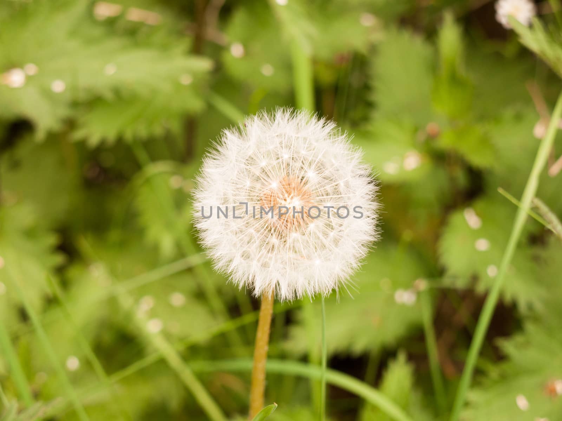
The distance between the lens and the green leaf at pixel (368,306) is 24 cm.
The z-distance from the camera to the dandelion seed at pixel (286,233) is 15 cm.
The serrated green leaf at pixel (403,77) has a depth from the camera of 25 cm.
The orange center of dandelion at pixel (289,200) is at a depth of 16 cm.
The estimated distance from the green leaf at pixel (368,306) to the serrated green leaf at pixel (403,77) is 8 cm.
